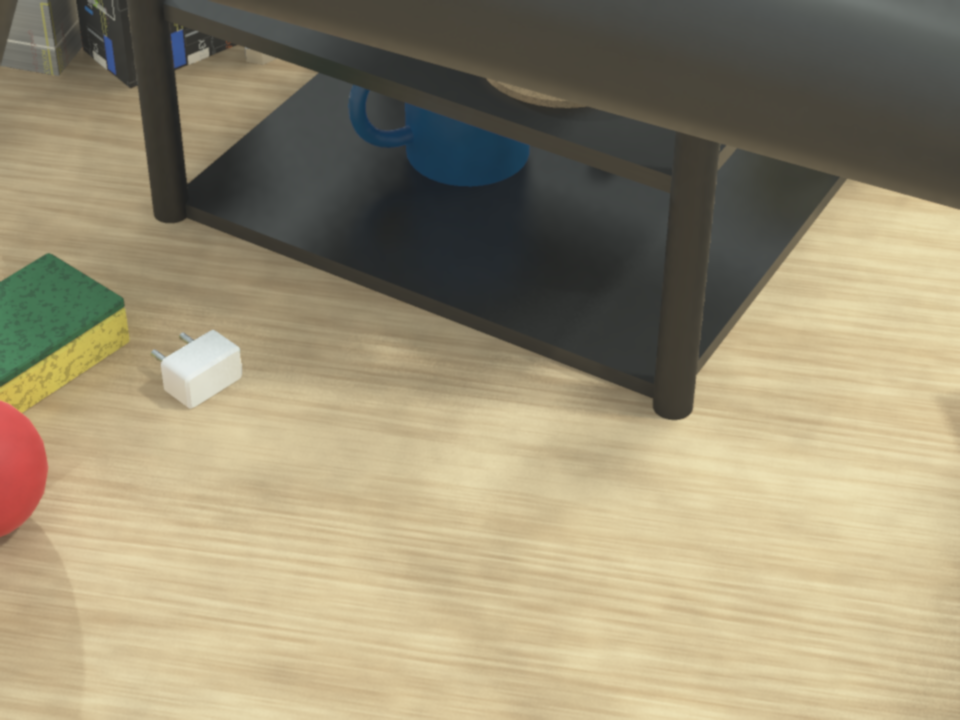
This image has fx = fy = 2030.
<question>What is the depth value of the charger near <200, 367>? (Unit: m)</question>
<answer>1.032m.</answer>
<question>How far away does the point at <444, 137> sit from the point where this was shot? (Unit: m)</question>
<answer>1.151m.</answer>
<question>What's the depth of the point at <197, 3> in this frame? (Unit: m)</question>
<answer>1.069m.</answer>
